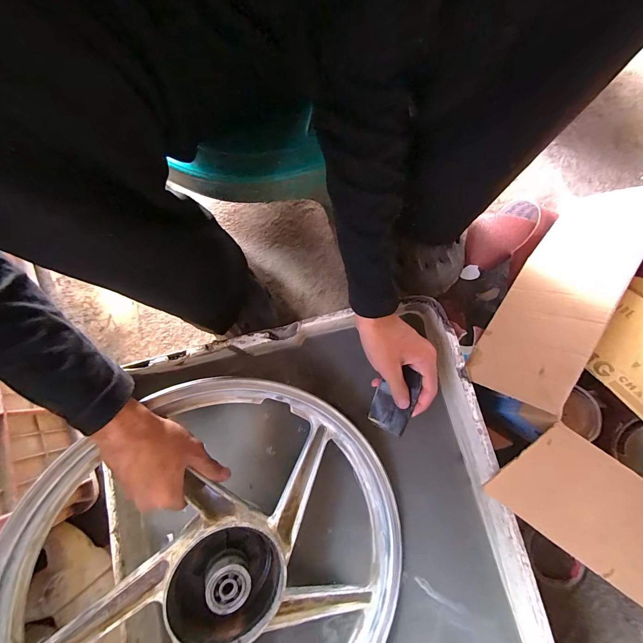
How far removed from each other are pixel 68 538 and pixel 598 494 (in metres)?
0.663

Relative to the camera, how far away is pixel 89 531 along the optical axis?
0.463m

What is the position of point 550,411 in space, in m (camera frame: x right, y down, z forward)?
(0.237, 0.094, 0.326)

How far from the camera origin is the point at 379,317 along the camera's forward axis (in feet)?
1.186

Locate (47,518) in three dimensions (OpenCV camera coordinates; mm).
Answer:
(-280, 201, 321)

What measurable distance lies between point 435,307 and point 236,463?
1.143 feet

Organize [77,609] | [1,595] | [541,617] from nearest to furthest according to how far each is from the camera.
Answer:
[1,595], [541,617], [77,609]

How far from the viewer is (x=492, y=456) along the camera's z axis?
37.5 cm

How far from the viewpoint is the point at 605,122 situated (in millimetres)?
603

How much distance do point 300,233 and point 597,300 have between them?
432 millimetres

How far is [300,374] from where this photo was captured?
0.520 m

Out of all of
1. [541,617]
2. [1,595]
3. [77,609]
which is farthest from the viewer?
[77,609]

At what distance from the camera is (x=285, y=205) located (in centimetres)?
58.2

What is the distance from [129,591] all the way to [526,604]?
451mm

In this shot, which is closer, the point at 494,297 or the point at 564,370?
the point at 564,370

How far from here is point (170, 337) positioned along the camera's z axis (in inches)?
21.93

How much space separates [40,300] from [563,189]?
2.442ft

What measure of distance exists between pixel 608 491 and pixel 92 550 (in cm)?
65.7

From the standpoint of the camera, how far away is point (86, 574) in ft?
1.405

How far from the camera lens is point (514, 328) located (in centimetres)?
40.6

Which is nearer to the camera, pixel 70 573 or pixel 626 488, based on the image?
pixel 626 488

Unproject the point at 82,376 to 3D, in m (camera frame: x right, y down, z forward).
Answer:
(-0.221, 0.051, 0.291)

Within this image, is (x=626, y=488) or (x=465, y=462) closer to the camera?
(x=626, y=488)
